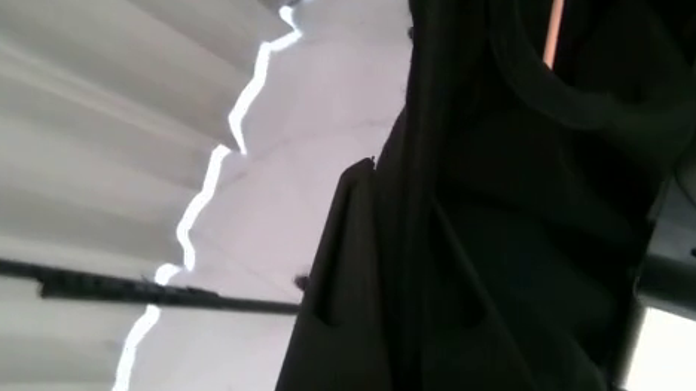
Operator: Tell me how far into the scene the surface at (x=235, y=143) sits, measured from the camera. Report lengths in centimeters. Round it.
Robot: Around 157 cm.
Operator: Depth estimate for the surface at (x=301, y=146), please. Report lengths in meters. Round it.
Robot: Estimated at 1.43 m.
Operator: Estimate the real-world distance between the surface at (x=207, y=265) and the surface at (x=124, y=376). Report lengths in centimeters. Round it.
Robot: Approximately 48 cm.
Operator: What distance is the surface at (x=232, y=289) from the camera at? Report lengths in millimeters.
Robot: It's about 1434 mm away.
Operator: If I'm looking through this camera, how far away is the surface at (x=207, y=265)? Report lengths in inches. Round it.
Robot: It's roughly 60 in from the lens.
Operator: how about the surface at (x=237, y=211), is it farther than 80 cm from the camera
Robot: yes
